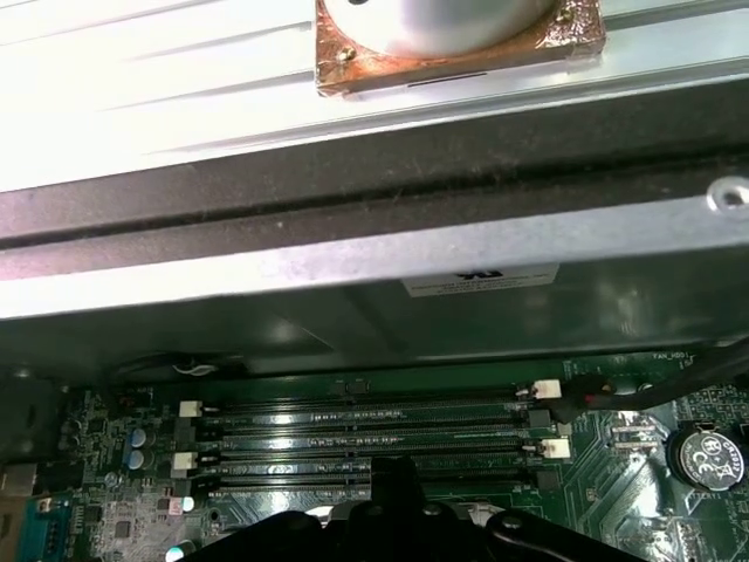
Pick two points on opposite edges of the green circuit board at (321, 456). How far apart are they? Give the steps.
True span ≈ 24.9 cm
Edges: (67, 456), (665, 456)
Span in the image = 665 - 67 = 598 px
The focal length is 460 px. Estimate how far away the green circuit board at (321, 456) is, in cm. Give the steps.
Depth = focal length · true span / span in the image = 460 · 24.9 / 598 = 19.2 cm
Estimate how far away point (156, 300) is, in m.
0.056
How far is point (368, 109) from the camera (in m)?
0.253
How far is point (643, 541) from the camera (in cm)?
16.1
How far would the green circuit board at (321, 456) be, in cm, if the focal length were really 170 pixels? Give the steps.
Depth = focal length · true span / span in the image = 170 · 24.9 / 598 = 7.1 cm
